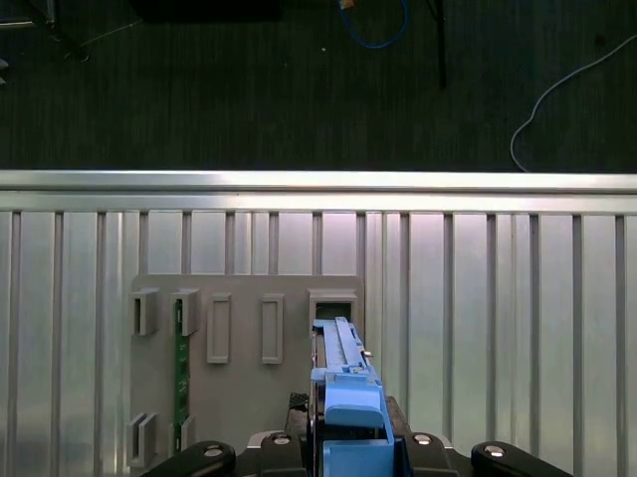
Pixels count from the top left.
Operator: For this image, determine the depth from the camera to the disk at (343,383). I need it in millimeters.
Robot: About 128 mm.
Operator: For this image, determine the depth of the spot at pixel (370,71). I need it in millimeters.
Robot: About 1173 mm.
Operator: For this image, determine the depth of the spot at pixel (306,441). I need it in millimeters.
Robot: About 110 mm.
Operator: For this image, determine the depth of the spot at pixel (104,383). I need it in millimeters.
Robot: About 355 mm.
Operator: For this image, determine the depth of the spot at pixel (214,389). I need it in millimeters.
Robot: About 345 mm.
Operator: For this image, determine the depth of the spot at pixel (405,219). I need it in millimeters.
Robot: About 362 mm.
